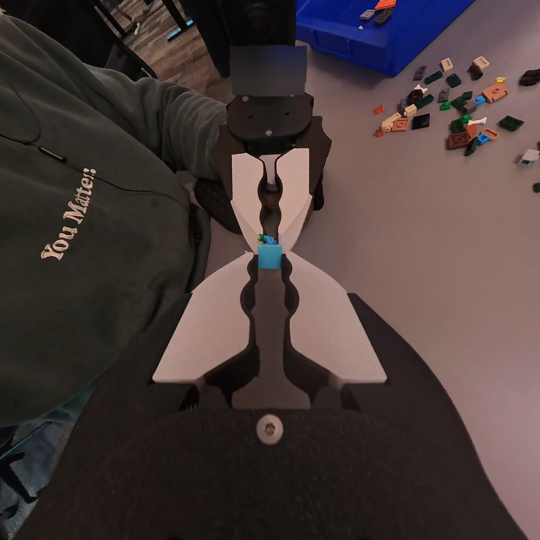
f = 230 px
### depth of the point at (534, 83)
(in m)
Roughly 0.221 m from the viewpoint.

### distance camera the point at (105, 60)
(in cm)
It's about 137.9 cm away.

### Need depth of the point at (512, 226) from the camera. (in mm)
Estimated at 198 mm.

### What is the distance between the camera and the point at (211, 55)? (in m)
Looks like 1.023 m.

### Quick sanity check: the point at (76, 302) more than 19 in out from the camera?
no

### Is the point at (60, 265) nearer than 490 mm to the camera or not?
yes

